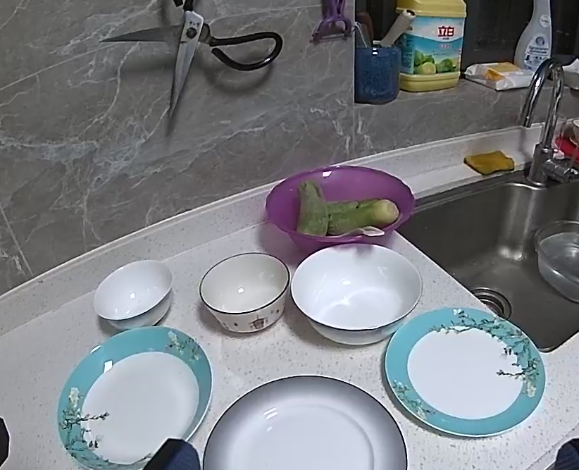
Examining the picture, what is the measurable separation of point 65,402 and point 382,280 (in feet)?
1.422

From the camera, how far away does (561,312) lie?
0.609 meters

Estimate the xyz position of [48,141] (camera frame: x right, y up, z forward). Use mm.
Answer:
(-337, 141, 530)

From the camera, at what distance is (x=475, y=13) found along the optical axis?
82.2cm

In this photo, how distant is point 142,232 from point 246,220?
0.560 feet

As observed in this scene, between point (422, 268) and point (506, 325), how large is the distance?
0.483 ft

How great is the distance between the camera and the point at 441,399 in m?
0.413

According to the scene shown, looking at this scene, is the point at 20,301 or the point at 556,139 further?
the point at 556,139

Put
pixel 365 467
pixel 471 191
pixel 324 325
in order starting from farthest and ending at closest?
1. pixel 471 191
2. pixel 324 325
3. pixel 365 467

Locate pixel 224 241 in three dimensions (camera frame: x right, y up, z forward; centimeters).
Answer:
(-10.5, -0.8, 69.7)

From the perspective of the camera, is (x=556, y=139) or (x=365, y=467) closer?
(x=365, y=467)

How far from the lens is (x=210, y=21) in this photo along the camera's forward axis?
0.557 metres

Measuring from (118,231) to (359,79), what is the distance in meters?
0.461

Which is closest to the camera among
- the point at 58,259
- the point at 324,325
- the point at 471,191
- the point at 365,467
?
the point at 365,467

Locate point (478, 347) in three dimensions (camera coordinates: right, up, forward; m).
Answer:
(0.219, -0.129, 0.460)

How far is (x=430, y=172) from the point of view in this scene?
0.850 meters

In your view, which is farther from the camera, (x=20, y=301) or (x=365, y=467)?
(x=20, y=301)

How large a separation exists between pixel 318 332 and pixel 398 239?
0.742 ft

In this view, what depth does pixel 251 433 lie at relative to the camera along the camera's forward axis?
0.405 metres

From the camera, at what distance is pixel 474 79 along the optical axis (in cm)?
87.2

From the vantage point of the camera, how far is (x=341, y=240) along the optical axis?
0.569 m

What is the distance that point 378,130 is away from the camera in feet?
2.550

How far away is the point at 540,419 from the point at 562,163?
0.736 meters
